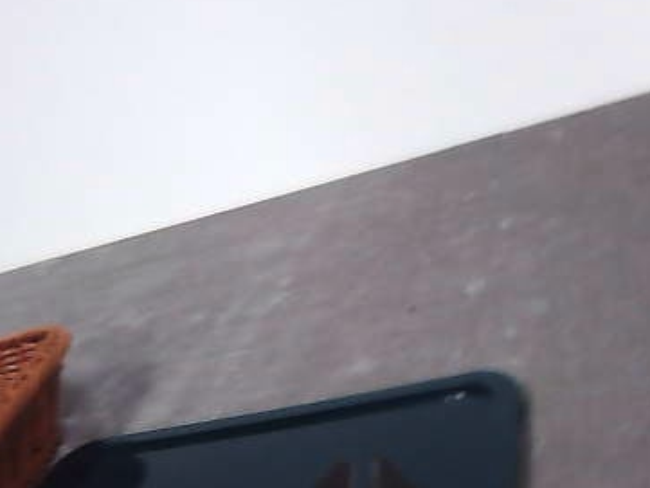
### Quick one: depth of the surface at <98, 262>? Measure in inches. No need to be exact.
33 in

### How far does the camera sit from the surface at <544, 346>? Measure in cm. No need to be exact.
41 cm

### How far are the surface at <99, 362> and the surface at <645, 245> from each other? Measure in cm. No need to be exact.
39 cm

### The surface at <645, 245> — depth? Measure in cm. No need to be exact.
46 cm

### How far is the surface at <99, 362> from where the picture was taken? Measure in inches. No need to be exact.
24 in

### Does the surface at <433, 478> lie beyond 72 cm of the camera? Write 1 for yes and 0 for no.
0

